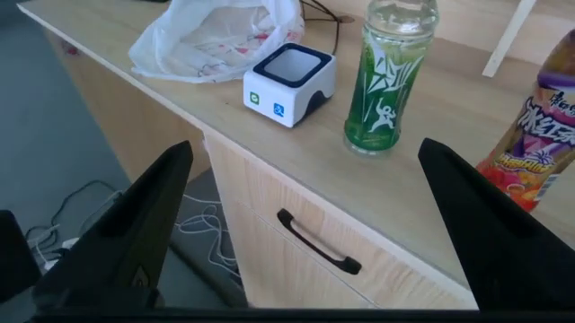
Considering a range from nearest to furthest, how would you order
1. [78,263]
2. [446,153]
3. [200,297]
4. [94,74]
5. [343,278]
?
[78,263] < [446,153] < [343,278] < [94,74] < [200,297]

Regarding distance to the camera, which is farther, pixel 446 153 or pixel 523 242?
pixel 446 153

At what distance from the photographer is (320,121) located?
42.7 cm

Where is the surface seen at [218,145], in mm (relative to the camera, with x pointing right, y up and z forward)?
(-99, 23, 431)

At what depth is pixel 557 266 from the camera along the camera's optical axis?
0.07 m

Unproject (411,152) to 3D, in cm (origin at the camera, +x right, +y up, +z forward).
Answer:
(16.2, 1.1, 37.7)

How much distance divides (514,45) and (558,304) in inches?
25.51

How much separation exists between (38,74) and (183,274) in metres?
1.14

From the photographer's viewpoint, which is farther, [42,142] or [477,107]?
[42,142]

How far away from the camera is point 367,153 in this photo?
363 mm

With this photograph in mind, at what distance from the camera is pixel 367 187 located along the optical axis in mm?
340

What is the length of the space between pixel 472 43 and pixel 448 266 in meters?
0.50

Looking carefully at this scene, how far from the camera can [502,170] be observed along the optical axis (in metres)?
0.27

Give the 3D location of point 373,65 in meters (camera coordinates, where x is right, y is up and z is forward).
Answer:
(0.086, 0.094, 0.288)

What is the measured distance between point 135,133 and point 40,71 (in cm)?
59.4

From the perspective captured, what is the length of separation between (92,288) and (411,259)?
28.1cm

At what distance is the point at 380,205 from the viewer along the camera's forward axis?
1.057ft

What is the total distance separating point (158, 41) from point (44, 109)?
1.22m

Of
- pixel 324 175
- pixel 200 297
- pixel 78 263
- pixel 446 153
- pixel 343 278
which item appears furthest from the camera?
pixel 200 297

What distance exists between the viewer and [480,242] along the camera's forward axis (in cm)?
8.7

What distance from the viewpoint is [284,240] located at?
475 mm

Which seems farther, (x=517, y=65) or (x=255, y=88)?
(x=517, y=65)

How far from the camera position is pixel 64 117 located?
1407 mm
